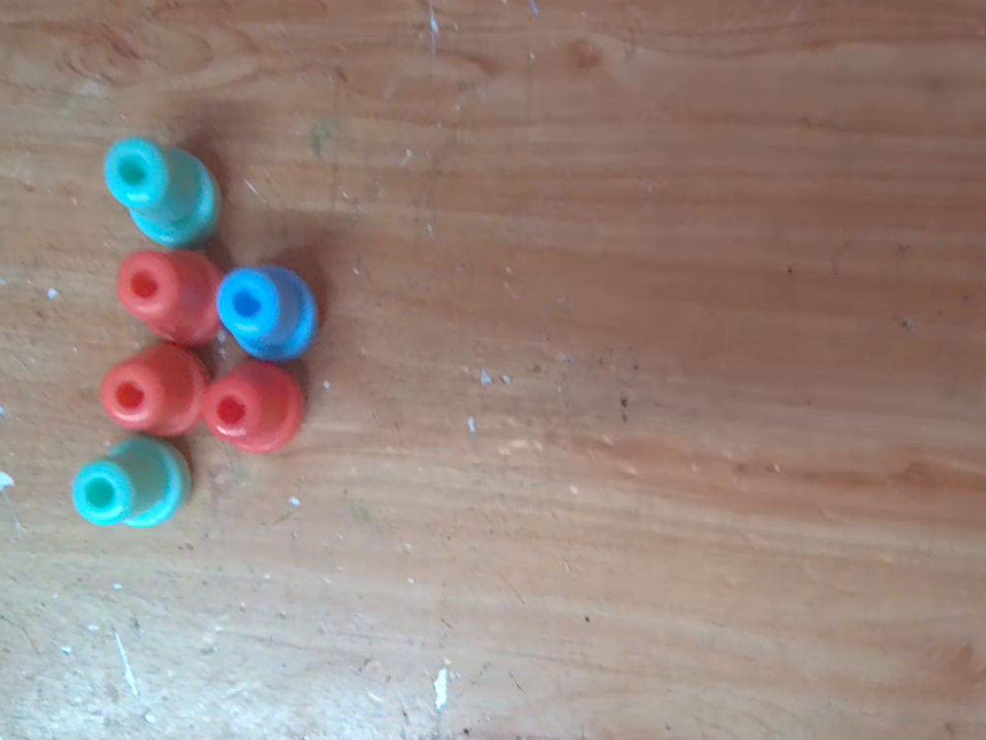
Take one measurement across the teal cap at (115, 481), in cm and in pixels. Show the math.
True size ~ 3.2 cm
Edges: (75, 481), (190, 481)
Size in pixels = 190 - 75 = 115 px
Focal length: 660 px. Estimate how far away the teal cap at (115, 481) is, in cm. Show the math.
Depth = focal length * true size / size in pixels = 660 * 3.2 / 115 = 18.4 cm
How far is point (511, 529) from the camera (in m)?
0.21
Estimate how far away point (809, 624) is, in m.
0.21
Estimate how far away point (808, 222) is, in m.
0.20
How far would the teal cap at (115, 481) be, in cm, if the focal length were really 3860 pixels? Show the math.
Depth = focal length * true size / size in pixels = 3860 * 3.2 / 115 = 107.4 cm
